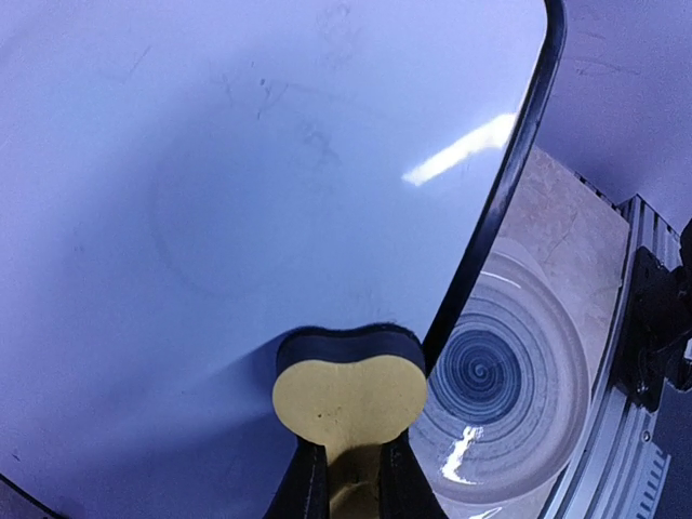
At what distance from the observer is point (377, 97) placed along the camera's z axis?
78 millimetres

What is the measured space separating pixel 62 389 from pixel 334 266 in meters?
0.10

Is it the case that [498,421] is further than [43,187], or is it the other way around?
[498,421]

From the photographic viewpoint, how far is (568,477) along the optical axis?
0.22 meters

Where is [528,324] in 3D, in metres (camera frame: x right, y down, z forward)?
(0.142, 0.051, 0.274)

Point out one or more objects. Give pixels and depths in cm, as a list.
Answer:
- yellow eraser (348, 399): 7.8 cm

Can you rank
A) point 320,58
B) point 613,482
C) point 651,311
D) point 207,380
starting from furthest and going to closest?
point 651,311, point 613,482, point 207,380, point 320,58

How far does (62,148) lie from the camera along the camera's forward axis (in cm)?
8.0

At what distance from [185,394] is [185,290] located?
0.107ft

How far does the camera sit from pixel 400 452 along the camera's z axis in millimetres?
76

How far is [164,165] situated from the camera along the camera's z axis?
83 millimetres

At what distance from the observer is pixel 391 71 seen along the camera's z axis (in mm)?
77

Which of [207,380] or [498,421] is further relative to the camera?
[498,421]

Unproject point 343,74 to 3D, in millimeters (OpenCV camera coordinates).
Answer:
(-1, -41, 77)

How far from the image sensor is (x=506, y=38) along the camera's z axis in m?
0.07

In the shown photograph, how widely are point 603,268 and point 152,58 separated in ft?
1.37

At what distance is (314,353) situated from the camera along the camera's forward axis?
82 millimetres

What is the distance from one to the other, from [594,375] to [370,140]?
0.31 metres
